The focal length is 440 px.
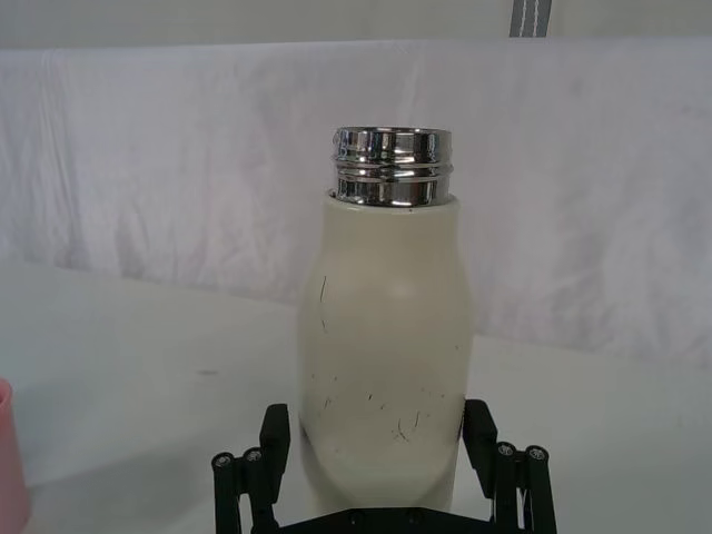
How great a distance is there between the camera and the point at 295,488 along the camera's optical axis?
0.28m

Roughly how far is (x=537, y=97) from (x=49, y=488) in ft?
1.74

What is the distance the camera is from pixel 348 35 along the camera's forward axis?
2.348 feet

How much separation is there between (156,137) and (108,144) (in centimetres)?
8.7

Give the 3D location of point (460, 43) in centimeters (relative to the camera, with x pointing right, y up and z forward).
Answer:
(10.7, 24.6, 46.6)

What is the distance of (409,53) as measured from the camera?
47.7 centimetres

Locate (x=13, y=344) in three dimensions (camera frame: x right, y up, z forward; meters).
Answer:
(-0.354, -0.072, 0.444)

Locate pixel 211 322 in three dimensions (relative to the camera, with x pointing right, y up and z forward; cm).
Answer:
(-16.9, -5.5, 49.9)

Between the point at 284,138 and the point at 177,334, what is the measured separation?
0.875ft

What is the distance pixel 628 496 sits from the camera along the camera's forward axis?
11.07 inches

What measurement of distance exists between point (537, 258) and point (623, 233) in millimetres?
91

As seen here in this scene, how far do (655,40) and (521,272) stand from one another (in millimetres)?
261

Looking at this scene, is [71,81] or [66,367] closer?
[66,367]

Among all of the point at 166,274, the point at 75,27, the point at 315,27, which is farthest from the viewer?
the point at 75,27

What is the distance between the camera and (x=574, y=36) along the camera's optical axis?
61.0 cm

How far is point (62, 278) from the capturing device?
0.62 m

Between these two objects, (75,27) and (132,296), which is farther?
(75,27)

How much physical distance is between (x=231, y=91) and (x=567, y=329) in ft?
1.66

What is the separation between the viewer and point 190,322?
49.7 cm

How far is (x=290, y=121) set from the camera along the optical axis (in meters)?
0.54

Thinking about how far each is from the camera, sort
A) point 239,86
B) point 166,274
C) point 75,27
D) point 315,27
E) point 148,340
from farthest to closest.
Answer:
1. point 75,27
2. point 315,27
3. point 166,274
4. point 239,86
5. point 148,340

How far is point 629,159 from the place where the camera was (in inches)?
17.60

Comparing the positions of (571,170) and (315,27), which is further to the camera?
(315,27)
